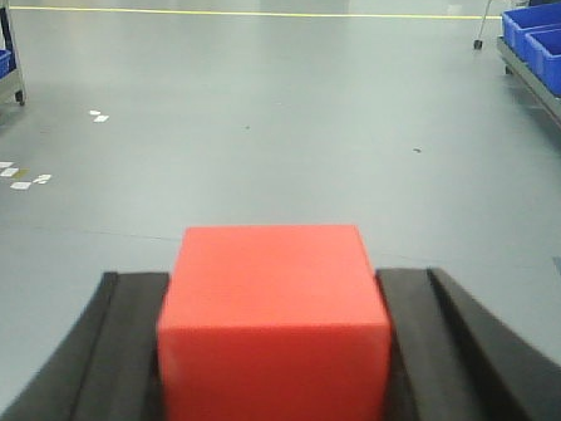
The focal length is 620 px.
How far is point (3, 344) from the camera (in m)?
1.519
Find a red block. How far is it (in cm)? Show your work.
Position in the image: (275, 331)
Opposite edges: (158, 346), (389, 346)
Apparent size = 389 - 158 = 231 px
Actual size: about 3.4 cm
Distance from the camera = focal length * actual size / apparent size = 620 * 3.4 / 231 = 9.1 cm
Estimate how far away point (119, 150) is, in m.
2.467
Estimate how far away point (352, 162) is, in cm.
233.2
